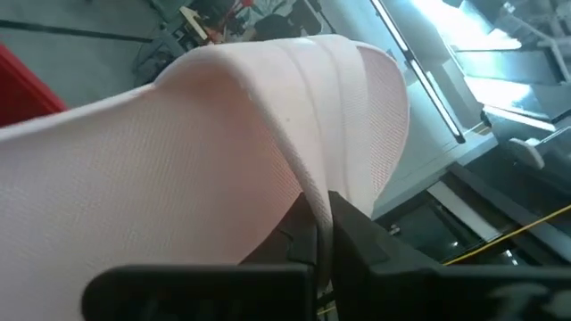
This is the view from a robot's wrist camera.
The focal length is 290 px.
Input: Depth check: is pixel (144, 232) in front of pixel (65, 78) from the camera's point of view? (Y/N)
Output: Y
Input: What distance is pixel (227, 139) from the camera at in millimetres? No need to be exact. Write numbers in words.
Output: one hundred thirty-one millimetres
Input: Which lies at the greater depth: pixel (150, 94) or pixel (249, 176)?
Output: pixel (249, 176)
